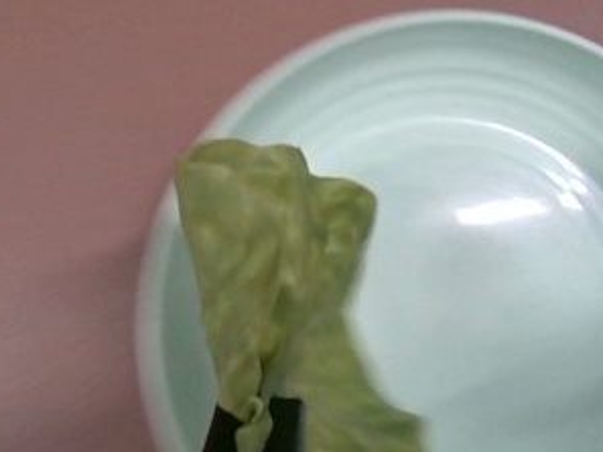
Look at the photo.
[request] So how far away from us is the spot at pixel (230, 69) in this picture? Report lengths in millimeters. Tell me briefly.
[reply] Maybe 267 millimeters.
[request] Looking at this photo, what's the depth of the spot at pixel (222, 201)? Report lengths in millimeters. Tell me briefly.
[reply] Looks like 160 millimeters.
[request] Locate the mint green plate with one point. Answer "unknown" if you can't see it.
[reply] (567, 286)
